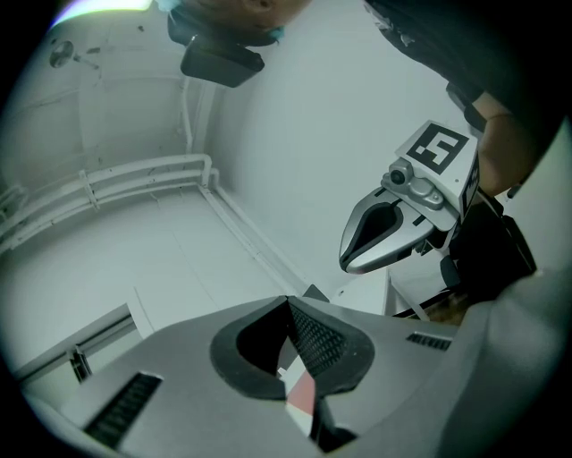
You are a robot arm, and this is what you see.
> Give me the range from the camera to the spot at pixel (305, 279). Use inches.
46.6 inches
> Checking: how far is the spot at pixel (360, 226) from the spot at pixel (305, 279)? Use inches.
44.6 inches
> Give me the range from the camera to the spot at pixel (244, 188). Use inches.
59.3 inches
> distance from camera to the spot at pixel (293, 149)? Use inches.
42.3 inches
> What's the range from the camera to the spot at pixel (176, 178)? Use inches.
46.3 inches
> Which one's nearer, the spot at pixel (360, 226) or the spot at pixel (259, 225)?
The spot at pixel (360, 226)
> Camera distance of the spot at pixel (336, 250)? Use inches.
42.9 inches
